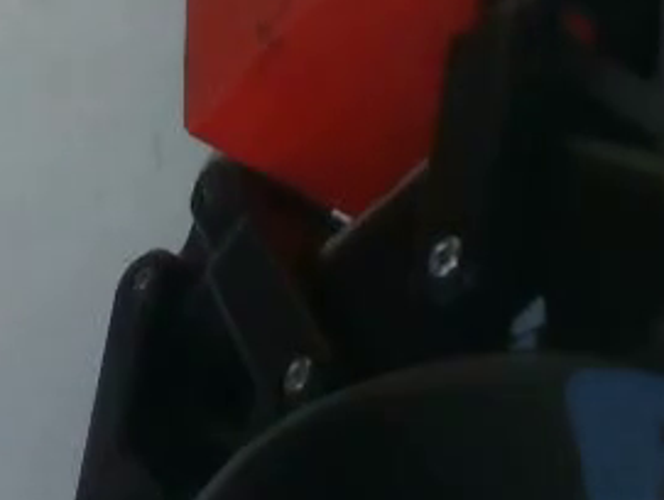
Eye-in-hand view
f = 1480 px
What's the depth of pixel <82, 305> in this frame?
48.7 centimeters.
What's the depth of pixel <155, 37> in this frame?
41.4 centimeters.
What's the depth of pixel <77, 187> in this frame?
45.4 centimeters.
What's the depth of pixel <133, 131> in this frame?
43.7 centimeters.
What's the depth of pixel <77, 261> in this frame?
47.4 centimeters.
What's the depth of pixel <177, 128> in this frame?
43.4 centimeters.
